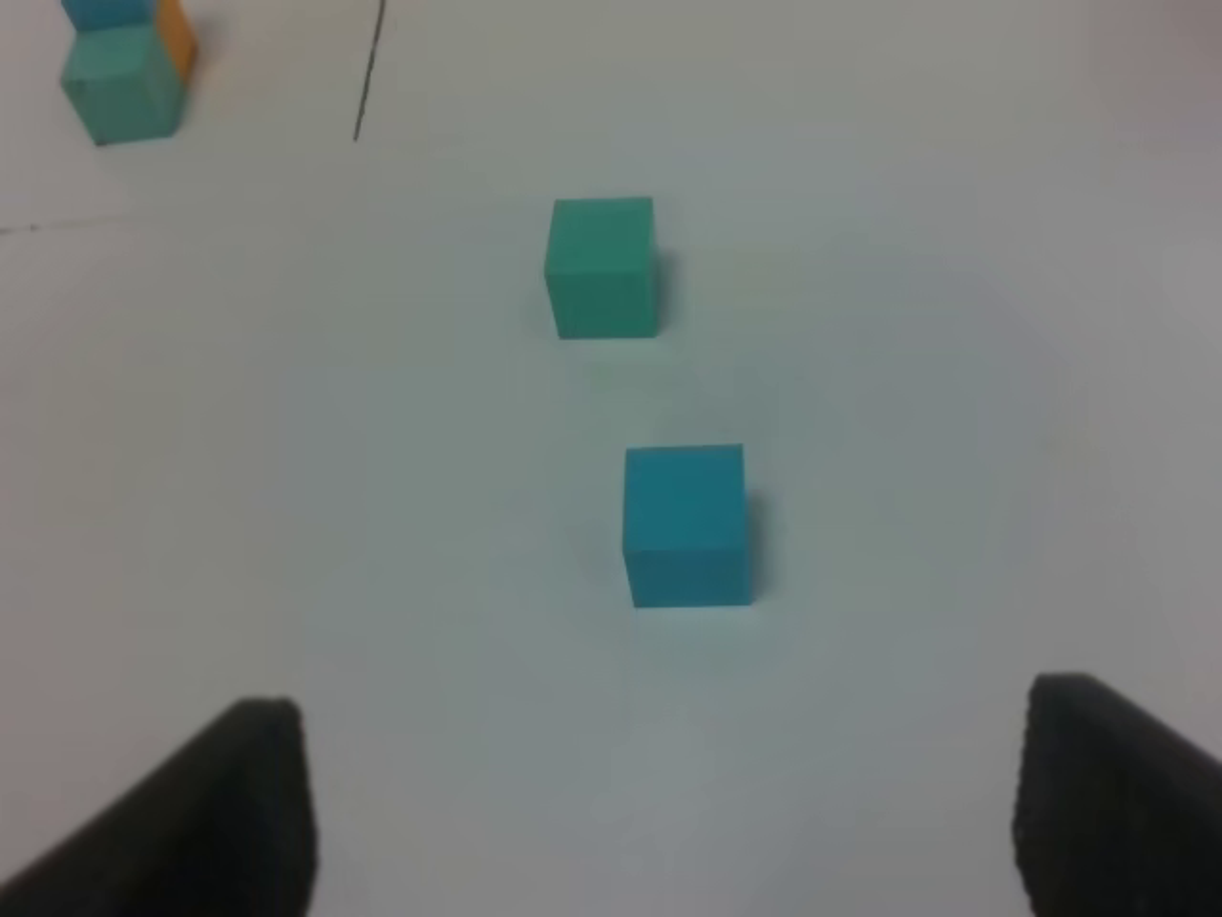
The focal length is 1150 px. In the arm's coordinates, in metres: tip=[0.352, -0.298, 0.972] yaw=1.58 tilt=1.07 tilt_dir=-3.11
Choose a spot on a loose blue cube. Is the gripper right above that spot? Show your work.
Loose blue cube: at (686, 526)
Going straight down, the gripper lands: below the picture
Offset right in the picture: about 0.012 m
Offset up in the picture: about 0.154 m
Picture right, in the arm's axes = (cos(yaw), sin(yaw)) = (cos(1.58), sin(1.58)) = (-0.009, 1.000)
Picture up, in the arm's axes = (-sin(yaw), cos(yaw)) = (-1.000, -0.009)
Move = offset right * picture right + offset up * picture up = 0.012 * (-0.009, 1.000) + 0.154 * (-1.000, -0.009) = (-0.154, 0.011) m
Goal = tip + move = (0.352, -0.298) + (-0.154, 0.011) = (0.198, -0.287) m
Length of the move = sqrt((-0.154)^2 + 0.011^2) = 0.154 m
Lined up (within 0.02 m)? 0.154 >= 0.02, so no
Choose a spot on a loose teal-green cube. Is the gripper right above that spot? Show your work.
Loose teal-green cube: at (606, 268)
Going straight down, the gripper lands: below the picture
Offset right in the picture: about -0.012 m
Offset up in the picture: about 0.270 m
Picture right, in the arm's axes = (cos(yaw), sin(yaw)) = (cos(1.58), sin(1.58)) = (-0.009, 1.000)
Picture up, in the arm's axes = (-sin(yaw), cos(yaw)) = (-1.000, -0.009)
Move = offset right * picture right + offset up * picture up = -0.012 * (-0.009, 1.000) + 0.270 * (-1.000, -0.009) = (-0.270, -0.014) m
Goal = tip + move = (0.352, -0.298) + (-0.270, -0.014) = (0.082, -0.312) m
Length of the move = sqrt((-0.270)^2 + (-0.014)^2) = 0.270 m
Lined up (within 0.02 m)? 0.270 >= 0.02, so no
